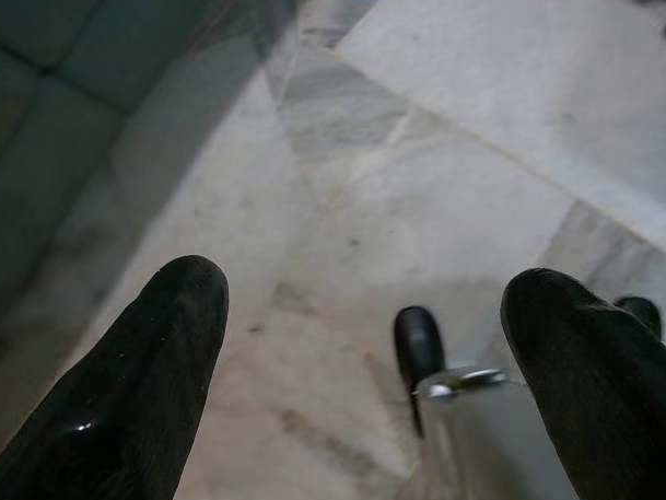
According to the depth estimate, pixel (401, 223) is 0.68 metres from the camera.
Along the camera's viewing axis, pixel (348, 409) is 0.67 metres out.
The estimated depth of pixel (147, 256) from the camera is 0.75 metres.
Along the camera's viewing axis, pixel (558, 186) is 0.66 metres out.
